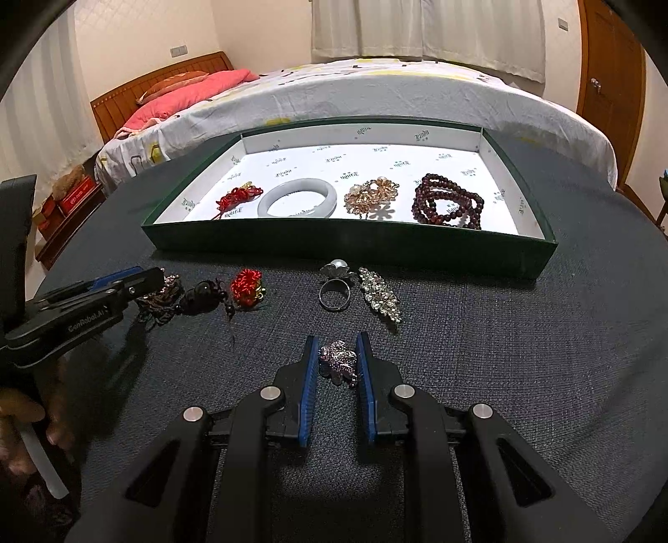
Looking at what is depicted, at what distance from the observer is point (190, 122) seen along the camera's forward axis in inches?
22.74

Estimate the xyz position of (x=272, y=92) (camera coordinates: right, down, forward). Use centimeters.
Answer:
(-15.9, -45.4, 48.4)

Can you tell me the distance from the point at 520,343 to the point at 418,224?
0.290 ft

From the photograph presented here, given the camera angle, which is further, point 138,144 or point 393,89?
point 138,144

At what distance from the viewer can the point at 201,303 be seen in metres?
0.154

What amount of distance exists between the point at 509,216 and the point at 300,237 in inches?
6.73

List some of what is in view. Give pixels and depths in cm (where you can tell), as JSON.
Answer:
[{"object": "dark red bead bracelet", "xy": [447, 205]}, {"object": "red knot charm", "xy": [236, 199], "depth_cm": 22.8}, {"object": "pearl ring", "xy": [336, 284]}, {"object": "purple flower brooch", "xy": [338, 361], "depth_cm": 11.5}, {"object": "dark blue cloth", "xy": [522, 355], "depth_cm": 10.8}, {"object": "crystal brooch", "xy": [380, 295], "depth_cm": 13.6}]

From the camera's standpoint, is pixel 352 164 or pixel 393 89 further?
pixel 393 89

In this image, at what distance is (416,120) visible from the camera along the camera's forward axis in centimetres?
25.0

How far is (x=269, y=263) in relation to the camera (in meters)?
0.174

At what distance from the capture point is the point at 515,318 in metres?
0.123

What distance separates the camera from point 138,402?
11.4 centimetres

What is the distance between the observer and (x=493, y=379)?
0.104 metres

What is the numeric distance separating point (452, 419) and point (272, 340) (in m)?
0.102

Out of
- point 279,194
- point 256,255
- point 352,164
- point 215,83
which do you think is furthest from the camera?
point 215,83

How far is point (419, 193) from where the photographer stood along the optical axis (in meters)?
0.188

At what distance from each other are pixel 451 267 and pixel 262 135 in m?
0.304

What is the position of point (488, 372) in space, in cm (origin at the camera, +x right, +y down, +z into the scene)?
(7.6, 4.7, 10.7)
